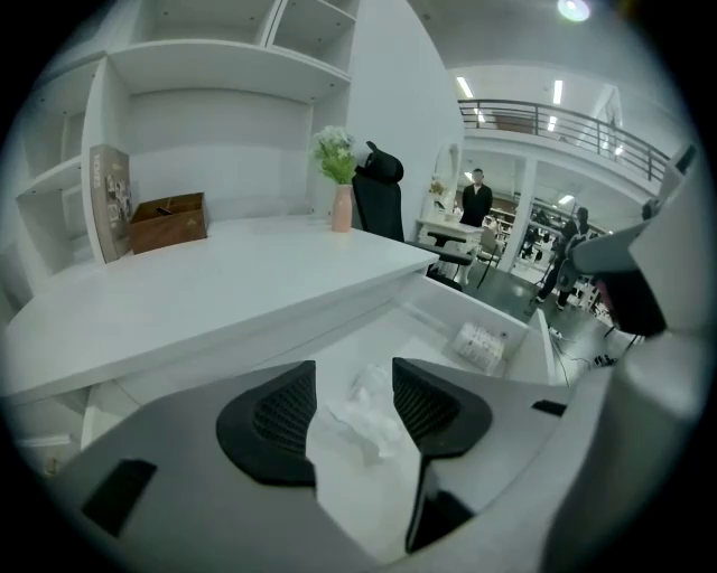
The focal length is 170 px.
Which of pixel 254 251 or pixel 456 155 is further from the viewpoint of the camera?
pixel 456 155

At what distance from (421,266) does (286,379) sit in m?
0.29

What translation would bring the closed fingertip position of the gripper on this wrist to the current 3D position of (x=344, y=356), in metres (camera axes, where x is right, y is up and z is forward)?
(-0.026, -0.060, 0.135)

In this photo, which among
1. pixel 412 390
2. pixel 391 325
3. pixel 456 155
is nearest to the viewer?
pixel 412 390

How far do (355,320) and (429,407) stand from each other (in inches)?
10.39

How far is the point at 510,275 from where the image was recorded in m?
2.62

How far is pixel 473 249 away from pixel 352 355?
1907mm

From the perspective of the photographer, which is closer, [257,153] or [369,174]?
[257,153]

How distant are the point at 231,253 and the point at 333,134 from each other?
0.34 m

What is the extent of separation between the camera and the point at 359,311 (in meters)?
0.32

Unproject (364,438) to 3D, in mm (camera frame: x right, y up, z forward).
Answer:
(9, -168, 143)

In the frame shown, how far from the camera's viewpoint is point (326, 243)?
34.0 cm

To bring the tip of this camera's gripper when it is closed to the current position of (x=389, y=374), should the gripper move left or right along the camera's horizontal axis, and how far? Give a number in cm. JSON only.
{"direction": "right", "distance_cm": 3.8}

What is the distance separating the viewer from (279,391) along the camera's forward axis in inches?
2.39

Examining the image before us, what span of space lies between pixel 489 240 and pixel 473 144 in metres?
2.27

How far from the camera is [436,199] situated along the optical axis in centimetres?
126.9

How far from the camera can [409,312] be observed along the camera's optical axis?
362 mm

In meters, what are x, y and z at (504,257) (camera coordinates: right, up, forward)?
(2.948, 0.482, 2.708)

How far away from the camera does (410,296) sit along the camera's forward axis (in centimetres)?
38.0

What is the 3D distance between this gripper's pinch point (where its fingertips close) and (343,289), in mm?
89

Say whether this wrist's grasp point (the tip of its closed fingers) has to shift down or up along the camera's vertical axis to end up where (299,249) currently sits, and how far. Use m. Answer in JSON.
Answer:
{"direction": "up", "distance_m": 0.113}

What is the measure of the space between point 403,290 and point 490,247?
2.22m

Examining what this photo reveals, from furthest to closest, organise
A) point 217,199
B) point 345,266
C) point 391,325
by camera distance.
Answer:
point 217,199
point 391,325
point 345,266

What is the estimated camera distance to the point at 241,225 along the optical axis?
43.2 cm

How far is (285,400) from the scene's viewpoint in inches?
2.48

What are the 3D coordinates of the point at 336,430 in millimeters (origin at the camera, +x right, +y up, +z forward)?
(-21, -162, 149)
